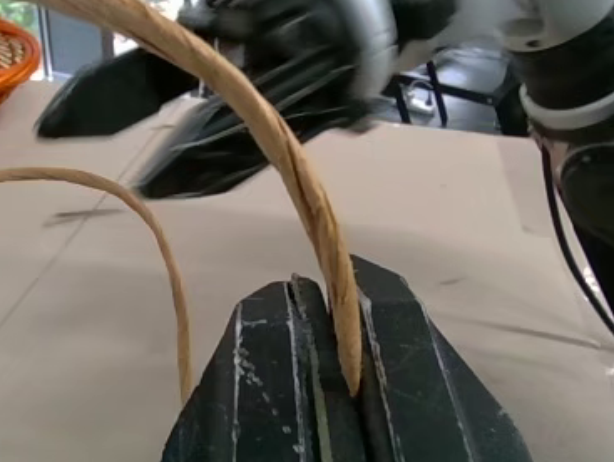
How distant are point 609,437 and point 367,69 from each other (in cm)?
25.0

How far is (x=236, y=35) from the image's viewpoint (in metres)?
0.220

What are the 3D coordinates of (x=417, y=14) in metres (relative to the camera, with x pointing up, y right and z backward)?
(0.079, 0.040, -0.248)

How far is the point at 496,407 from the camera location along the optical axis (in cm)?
6.5

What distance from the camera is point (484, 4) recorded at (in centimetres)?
28.6

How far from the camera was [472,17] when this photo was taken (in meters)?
0.290

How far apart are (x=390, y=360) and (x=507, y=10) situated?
0.841 ft

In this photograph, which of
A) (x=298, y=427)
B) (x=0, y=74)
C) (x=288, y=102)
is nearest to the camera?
(x=298, y=427)

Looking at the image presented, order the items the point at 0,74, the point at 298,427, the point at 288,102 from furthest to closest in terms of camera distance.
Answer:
the point at 0,74 → the point at 288,102 → the point at 298,427

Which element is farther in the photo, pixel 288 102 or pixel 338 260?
pixel 288 102

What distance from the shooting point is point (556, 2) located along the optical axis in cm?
28.3

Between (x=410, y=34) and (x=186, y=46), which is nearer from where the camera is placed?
(x=186, y=46)

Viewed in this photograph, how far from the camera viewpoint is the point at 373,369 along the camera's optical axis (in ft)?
0.219

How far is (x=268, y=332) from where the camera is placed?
2.85 inches

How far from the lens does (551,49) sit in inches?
11.92

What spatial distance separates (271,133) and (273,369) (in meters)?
0.025

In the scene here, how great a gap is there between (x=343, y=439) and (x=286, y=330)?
0.048 ft

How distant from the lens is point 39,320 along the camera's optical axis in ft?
1.239

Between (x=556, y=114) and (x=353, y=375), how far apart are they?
295 mm

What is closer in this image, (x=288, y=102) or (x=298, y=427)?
(x=298, y=427)

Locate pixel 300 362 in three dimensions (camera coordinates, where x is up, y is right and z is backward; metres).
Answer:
(-0.014, -0.001, -0.069)

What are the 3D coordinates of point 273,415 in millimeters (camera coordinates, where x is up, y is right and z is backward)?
(-17, -3, -62)

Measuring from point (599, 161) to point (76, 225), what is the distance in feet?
1.106
